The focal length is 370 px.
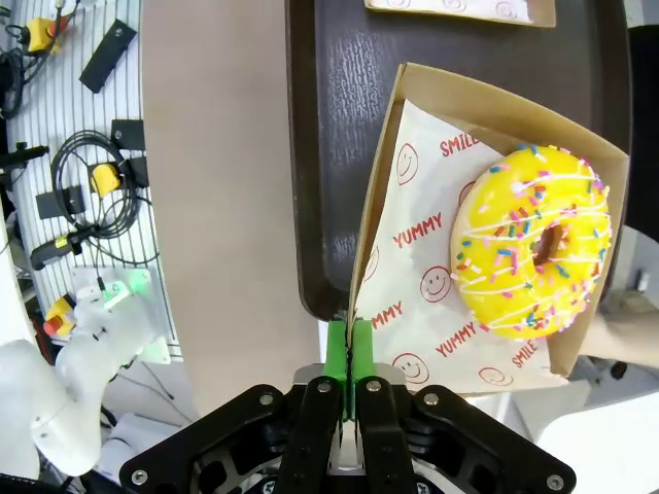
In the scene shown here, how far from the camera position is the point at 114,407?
6.488 ft

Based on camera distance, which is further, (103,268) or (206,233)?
(103,268)

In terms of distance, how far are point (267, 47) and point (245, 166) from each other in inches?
6.63

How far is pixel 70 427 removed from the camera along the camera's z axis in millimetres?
445

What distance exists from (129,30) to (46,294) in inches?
26.42

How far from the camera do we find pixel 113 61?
0.57 meters

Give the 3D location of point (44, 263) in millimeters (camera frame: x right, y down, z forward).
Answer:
(-681, 22, 707)

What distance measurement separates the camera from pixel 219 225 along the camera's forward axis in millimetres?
534

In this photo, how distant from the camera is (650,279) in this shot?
142.5 cm

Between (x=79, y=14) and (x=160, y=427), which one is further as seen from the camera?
(x=160, y=427)

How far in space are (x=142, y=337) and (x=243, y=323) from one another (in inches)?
12.10

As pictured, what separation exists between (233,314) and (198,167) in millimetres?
238

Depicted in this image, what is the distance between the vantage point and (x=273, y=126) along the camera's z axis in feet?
1.58

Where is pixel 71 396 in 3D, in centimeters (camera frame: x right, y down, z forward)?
(-43.6, 23.9, 48.9)

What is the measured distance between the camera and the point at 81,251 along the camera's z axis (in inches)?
27.41

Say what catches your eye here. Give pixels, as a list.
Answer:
- yellow donut (534,242)
- tan box (495,108)

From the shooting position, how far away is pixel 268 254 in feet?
1.78

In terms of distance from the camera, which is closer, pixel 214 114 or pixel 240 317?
pixel 214 114
